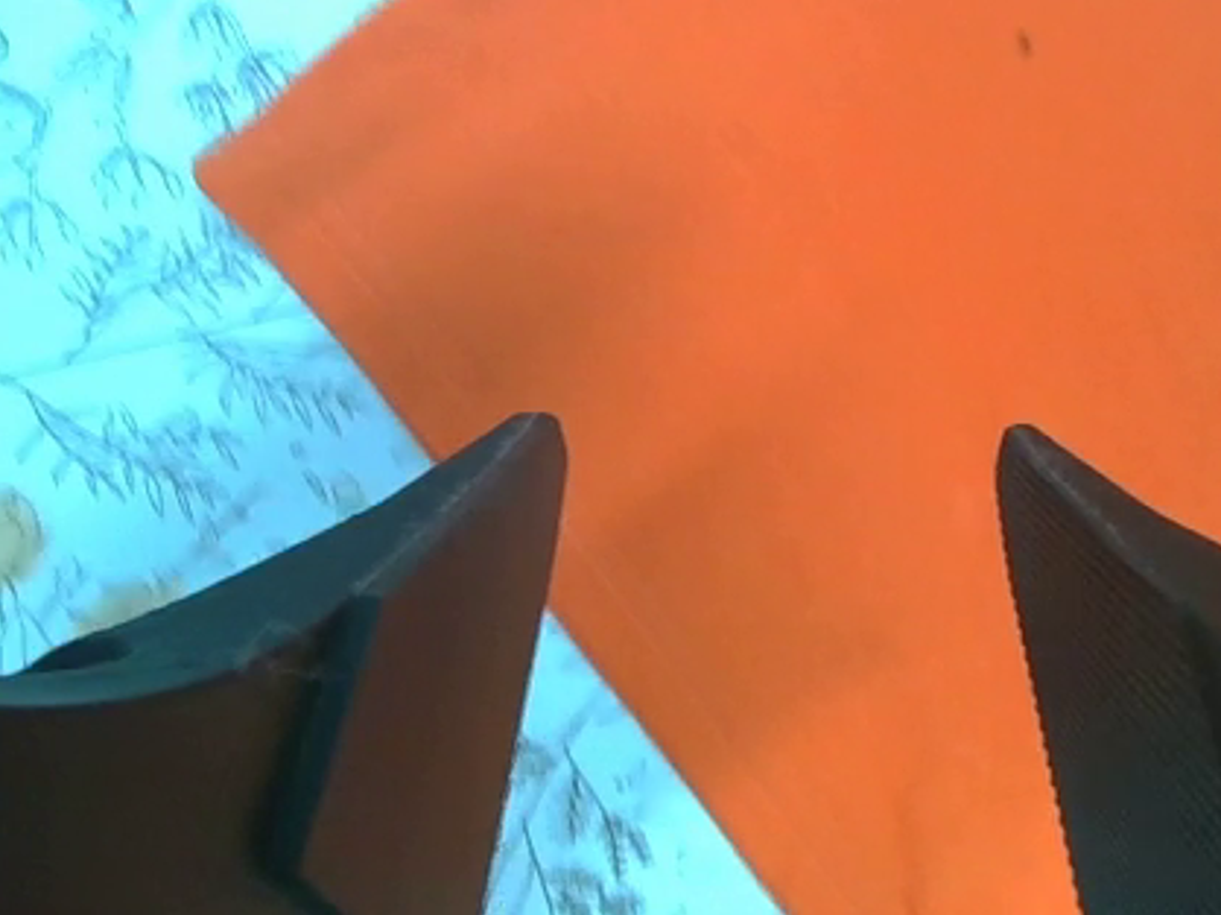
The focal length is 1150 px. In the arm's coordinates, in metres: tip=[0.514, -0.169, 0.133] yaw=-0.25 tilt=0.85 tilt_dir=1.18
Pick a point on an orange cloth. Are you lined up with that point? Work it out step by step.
Orange cloth: pixel (1169, 39)
Spot straight below the gripper: (698, 365)
Offset right in the image: about 0.111 m
Offset up in the image: about 0.077 m
Image right, in the arm's axes = (cos(yaw), sin(yaw)) = (cos(-0.25), sin(-0.25)) = (0.969, -0.247)
Image up, in the arm's axes = (-sin(yaw), cos(yaw)) = (0.247, 0.969)
Move = offset right * image right + offset up * image up = 0.111 * (0.969, -0.247) + 0.077 * (0.247, 0.969) = (0.127, 0.047) m
New position = tip + move = (0.514, -0.169) + (0.127, 0.047) = (0.641, -0.122) m
Length of the move = sqrt(0.127^2 + 0.047^2) = 0.135 m
Lined up (within 0.02 m)? 0.135 >= 0.02, so no
